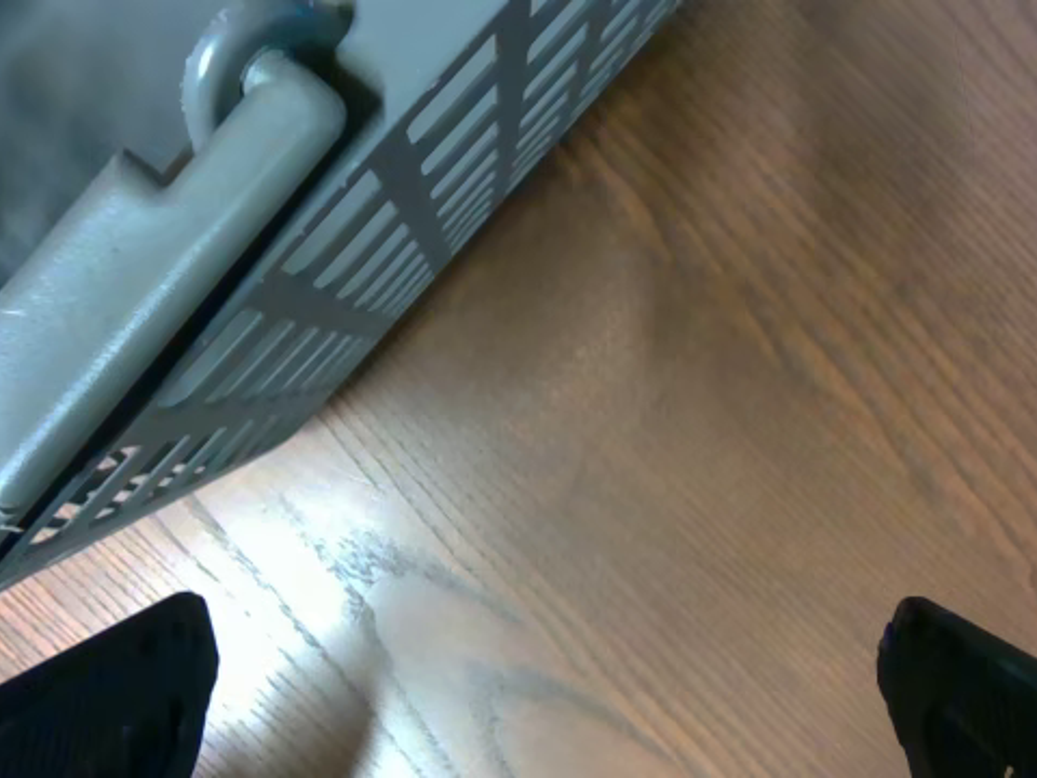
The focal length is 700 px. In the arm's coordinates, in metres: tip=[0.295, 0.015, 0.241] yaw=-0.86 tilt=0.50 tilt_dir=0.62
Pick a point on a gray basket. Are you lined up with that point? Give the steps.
Gray basket: pixel (137, 368)
Spot straight below the gripper: (514, 481)
Error right in the image ≈ -0.060 m
Error up in the image ≈ 0.037 m
Image right, in the arm's axes = (cos(yaw), sin(yaw)) = (cos(-0.86), sin(-0.86)) = (0.652, -0.758)
Image up, in the arm's axes = (-sin(yaw), cos(yaw)) = (0.758, 0.652)
Move = error right × image right + error up × image up = -0.060 × (0.652, -0.758) + 0.037 × (0.758, 0.652) = (-0.011, 0.070) m
New position = tip + move = (0.295, 0.015) + (-0.011, 0.070) = (0.284, 0.085) m
Length of the move = √((-0.011)² + 0.070²) = 0.071 m
Lined up (within 0.02 m)? 0.071 ≥ 0.02, so no
